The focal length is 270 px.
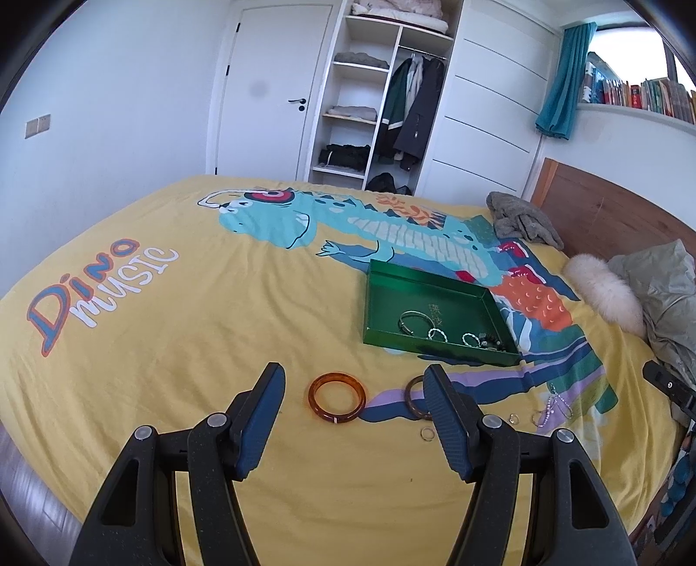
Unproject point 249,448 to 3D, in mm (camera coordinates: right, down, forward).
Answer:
(-32, 46, 68)

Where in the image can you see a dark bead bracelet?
(491, 340)

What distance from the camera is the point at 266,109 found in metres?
1.78

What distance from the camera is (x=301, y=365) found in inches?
14.48

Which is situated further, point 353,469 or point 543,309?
point 543,309

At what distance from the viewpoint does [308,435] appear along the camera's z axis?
28.9cm

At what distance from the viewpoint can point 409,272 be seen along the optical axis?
0.59 meters

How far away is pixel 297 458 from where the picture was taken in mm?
260

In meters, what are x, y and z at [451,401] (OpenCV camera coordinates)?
(0.035, 0.038, 0.087)

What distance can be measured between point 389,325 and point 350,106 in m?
1.83

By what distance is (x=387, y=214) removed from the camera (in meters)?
0.96

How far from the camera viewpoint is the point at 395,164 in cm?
176.6

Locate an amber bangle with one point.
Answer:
[337, 396]

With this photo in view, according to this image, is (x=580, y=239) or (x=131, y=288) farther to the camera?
(x=580, y=239)

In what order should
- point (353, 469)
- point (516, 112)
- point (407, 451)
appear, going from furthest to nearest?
point (516, 112), point (407, 451), point (353, 469)

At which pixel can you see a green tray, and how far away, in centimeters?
[378, 314], 48.9 centimeters

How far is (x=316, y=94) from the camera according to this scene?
1.70 metres

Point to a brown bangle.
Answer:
(413, 399)

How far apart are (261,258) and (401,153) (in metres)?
1.50

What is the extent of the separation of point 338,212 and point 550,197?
4.012ft

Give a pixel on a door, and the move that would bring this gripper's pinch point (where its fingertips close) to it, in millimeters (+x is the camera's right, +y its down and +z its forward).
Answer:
(270, 87), offset (-704, -1789, 1532)

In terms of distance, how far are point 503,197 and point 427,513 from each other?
46.10 inches

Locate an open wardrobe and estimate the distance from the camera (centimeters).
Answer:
(373, 100), 168.6 centimeters
